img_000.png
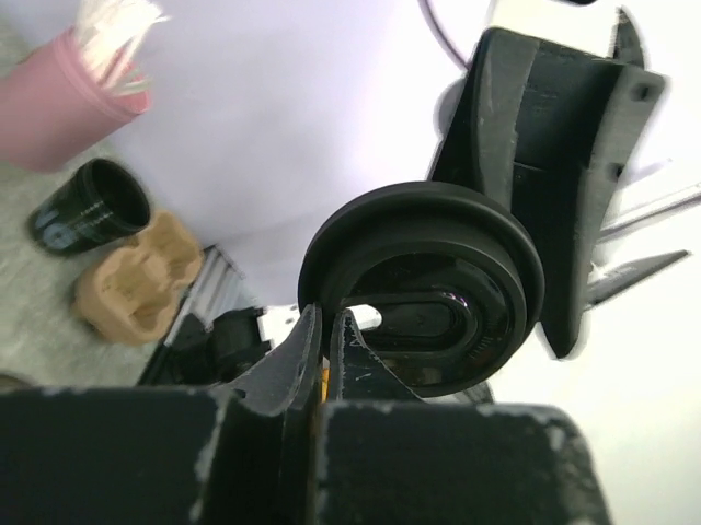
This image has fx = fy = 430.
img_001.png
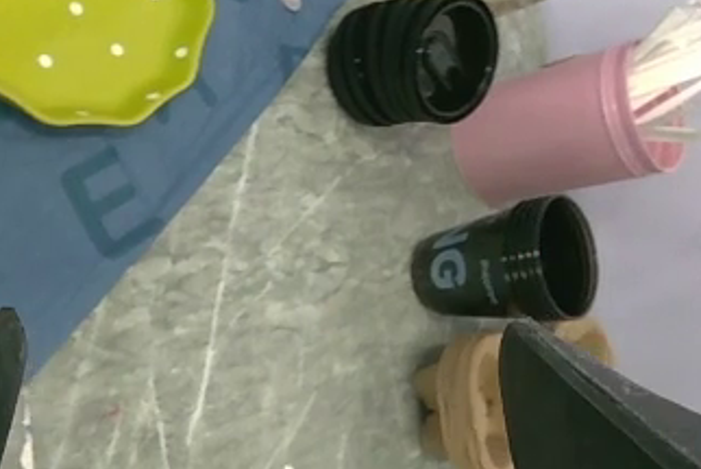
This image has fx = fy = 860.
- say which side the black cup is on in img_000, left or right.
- left
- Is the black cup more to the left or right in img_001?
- right
